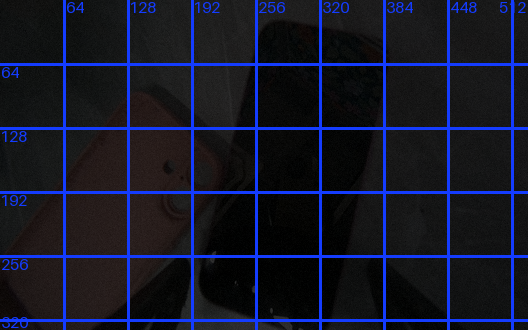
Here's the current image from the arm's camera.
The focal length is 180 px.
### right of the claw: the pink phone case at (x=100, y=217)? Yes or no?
no

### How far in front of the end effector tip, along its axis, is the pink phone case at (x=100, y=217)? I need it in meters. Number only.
0.025

